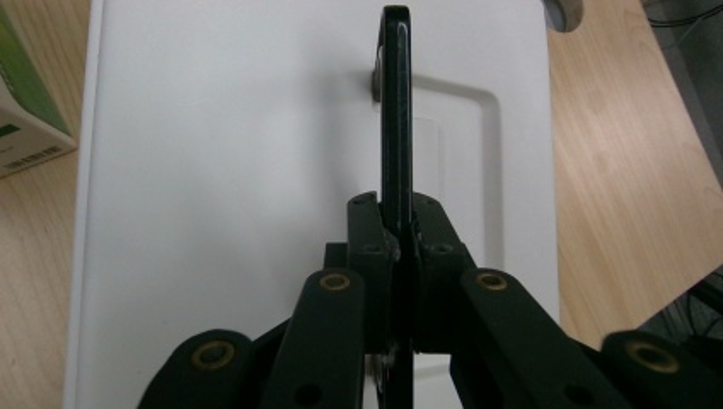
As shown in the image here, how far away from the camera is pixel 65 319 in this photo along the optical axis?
0.180 metres

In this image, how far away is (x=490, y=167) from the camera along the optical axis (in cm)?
21.9

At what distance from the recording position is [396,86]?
9.5 centimetres

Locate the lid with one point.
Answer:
(239, 171)

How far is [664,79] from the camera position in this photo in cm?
31.1

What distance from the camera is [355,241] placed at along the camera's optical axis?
0.084 m

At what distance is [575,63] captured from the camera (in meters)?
0.286

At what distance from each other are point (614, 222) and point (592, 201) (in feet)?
0.084

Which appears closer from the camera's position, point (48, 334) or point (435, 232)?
point (435, 232)

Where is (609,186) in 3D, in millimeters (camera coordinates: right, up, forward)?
(191, 13, 283)

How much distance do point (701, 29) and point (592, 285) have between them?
161.6cm

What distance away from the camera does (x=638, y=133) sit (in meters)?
0.297

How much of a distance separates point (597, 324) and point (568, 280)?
0.041m

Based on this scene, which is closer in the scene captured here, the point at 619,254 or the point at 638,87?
the point at 619,254

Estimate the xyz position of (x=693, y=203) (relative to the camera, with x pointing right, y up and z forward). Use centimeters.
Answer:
(27.7, 0.0, 30.6)

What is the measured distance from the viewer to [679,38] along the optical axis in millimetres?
1273

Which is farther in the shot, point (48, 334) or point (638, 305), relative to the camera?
point (638, 305)

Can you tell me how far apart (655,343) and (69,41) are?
10.37 inches
